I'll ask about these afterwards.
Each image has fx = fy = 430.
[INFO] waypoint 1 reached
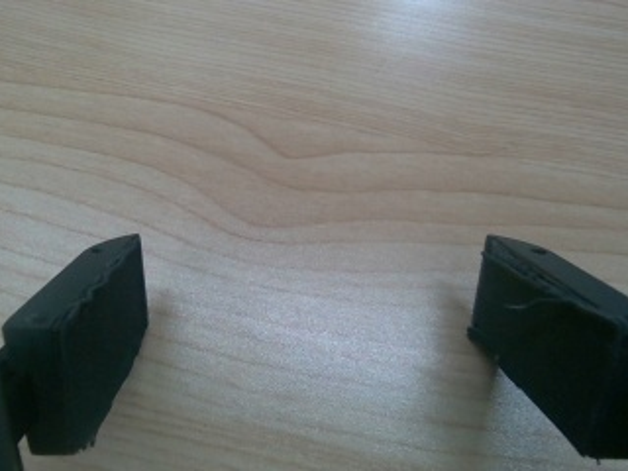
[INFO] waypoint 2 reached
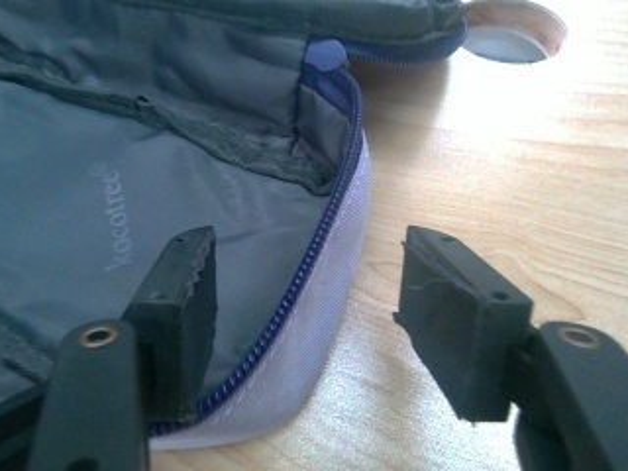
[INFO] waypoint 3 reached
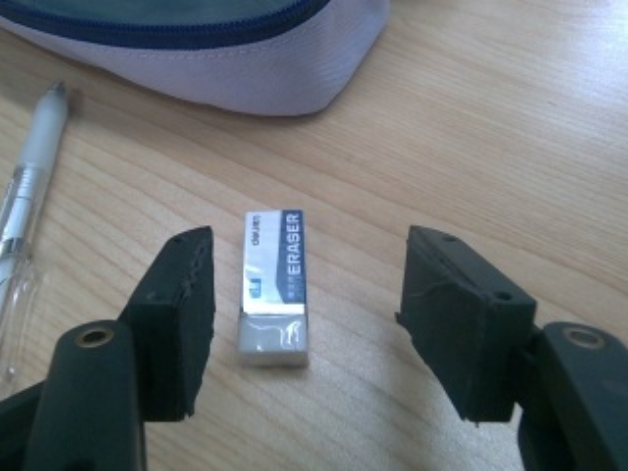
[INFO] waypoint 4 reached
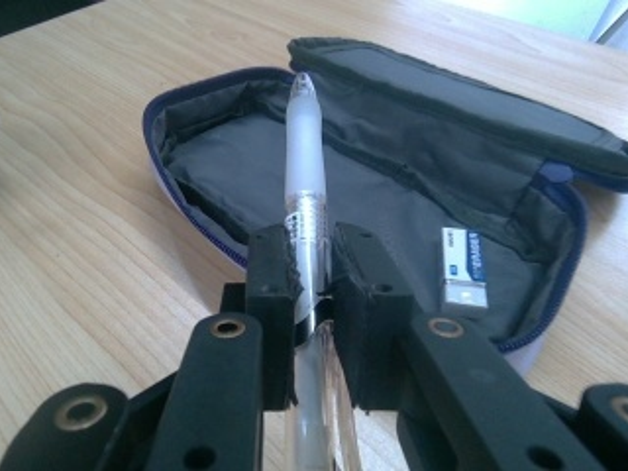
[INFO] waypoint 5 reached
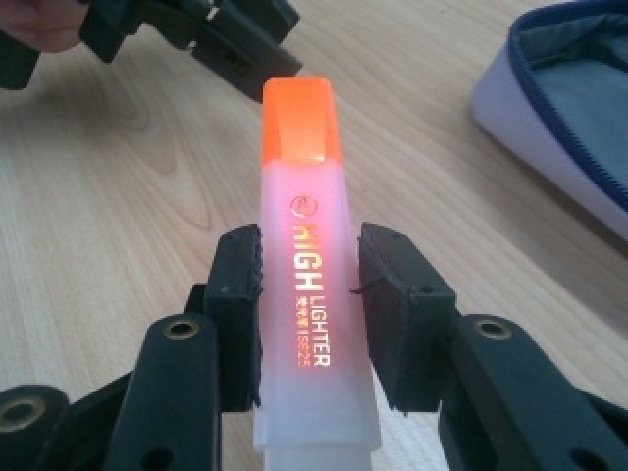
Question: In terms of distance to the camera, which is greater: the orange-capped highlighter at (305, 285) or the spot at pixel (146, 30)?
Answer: the spot at pixel (146, 30)

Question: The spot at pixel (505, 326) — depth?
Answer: approx. 0.072 m

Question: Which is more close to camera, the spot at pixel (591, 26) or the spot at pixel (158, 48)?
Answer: the spot at pixel (591, 26)

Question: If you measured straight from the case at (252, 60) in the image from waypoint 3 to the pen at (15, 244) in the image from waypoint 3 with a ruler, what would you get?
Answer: approx. 0.094 m

